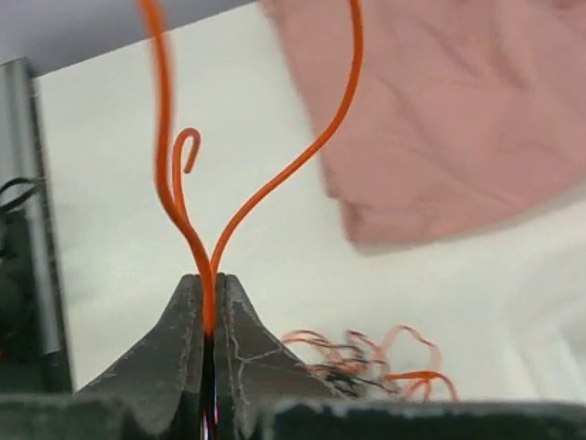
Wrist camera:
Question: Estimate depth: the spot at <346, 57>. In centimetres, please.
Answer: Roughly 57.7 cm.

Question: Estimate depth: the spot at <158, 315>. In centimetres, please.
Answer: Roughly 49.7 cm.

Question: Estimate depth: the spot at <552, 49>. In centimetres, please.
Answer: Roughly 53.1 cm.

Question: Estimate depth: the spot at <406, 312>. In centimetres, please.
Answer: Roughly 47.9 cm.

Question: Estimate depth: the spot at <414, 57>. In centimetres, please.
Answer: Roughly 58.1 cm.

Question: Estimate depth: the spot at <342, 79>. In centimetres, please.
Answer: Roughly 56.9 cm.

